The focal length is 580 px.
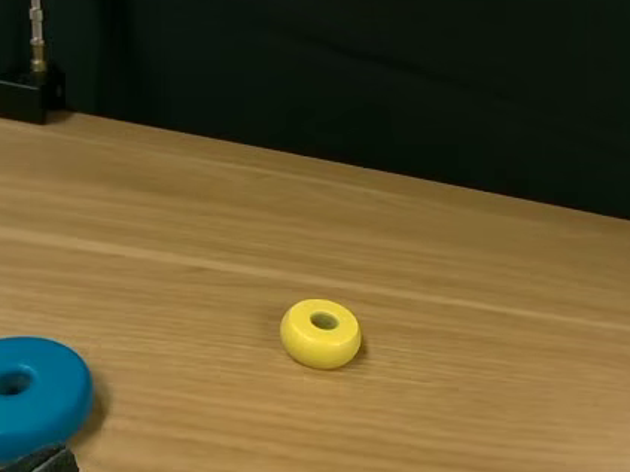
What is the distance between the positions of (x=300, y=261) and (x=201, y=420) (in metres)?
0.172

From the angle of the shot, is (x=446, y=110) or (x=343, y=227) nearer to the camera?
(x=343, y=227)

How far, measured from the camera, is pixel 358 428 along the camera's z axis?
305 millimetres

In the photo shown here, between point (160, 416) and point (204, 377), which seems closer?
point (160, 416)

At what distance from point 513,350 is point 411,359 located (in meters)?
0.082

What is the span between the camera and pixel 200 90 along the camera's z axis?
0.683 m

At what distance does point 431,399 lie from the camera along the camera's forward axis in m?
0.334

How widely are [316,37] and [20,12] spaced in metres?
0.306

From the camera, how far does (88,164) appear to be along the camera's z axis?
19.94 inches

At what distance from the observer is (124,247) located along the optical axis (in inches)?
16.12

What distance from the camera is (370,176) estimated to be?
0.611m

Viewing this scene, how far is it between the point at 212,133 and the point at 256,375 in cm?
43.9

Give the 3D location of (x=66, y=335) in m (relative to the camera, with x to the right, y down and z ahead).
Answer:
(-0.137, 0.056, 0.326)

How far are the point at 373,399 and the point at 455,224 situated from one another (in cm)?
27.1

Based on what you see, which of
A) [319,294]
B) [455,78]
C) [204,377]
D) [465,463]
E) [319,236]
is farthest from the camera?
[455,78]

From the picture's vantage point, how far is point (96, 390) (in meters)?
0.295

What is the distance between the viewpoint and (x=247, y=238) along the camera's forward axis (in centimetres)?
45.2

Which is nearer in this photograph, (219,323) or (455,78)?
(219,323)

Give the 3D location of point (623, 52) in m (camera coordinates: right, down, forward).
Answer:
(0.350, -0.209, 0.642)

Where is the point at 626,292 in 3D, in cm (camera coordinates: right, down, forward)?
(28.1, 5.1, 50.0)

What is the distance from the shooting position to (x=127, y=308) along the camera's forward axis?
35.5 cm

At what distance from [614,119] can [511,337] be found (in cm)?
40.6

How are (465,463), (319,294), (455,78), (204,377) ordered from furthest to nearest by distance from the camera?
(455,78), (319,294), (204,377), (465,463)
